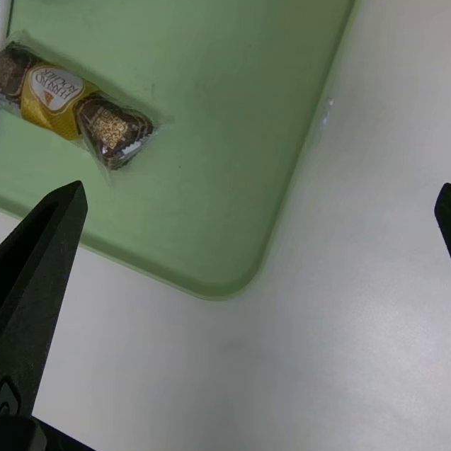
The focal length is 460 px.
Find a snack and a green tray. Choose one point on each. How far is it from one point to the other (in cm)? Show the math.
Snack: pixel (28, 87), depth: about 28.4 cm
Green tray: pixel (207, 36), depth: about 28.9 cm
Offset in the image plane: about 11.6 cm
Depth offset = 28.9 - 28.4 = 0.5 cm
Straight-line distance = sqrt(offset in the image plane^2 + depth offset^2) = sqrt(11.6^2 + 0.5^2) = 11.6 cm
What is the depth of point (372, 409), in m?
0.28
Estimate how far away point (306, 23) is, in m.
0.27
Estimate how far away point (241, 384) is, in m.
0.30
